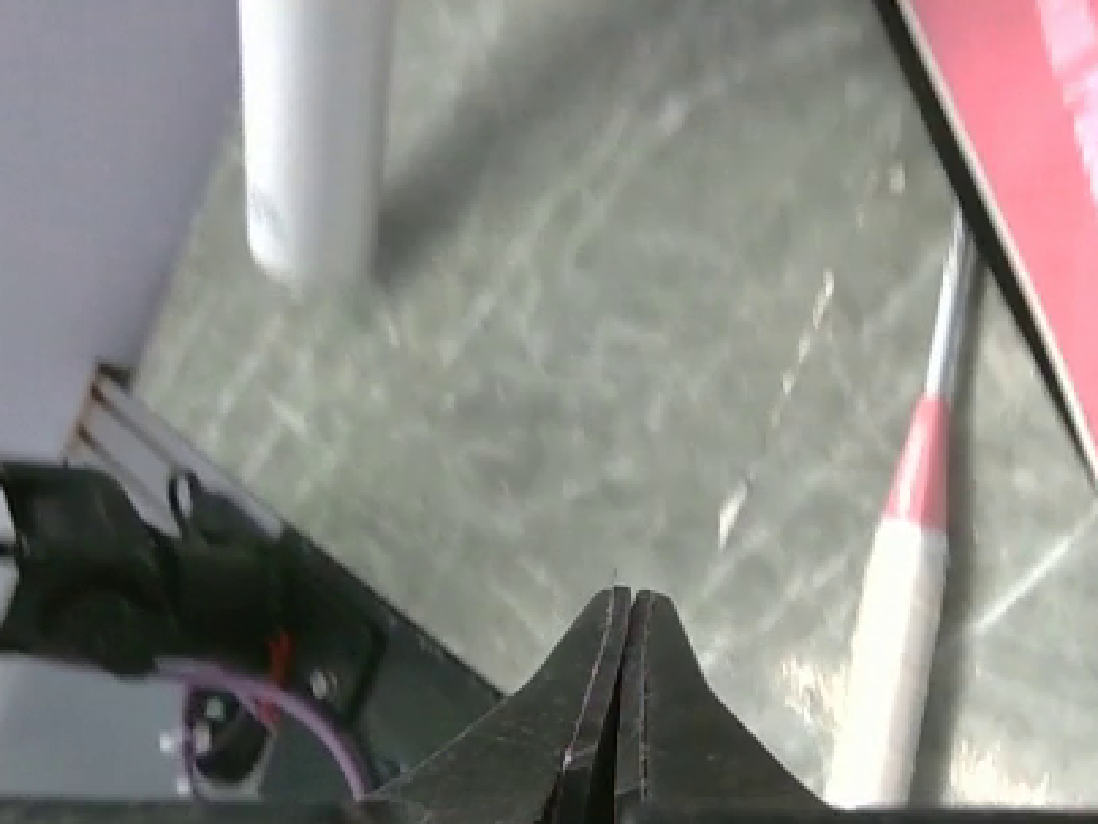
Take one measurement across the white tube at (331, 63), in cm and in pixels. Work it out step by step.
True span: about 6.2 cm
Endpoints: (243, 63), (390, 63)
Apparent span = 390 - 243 = 147 px
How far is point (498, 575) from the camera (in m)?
0.483
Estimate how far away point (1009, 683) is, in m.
0.337
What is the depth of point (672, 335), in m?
0.445
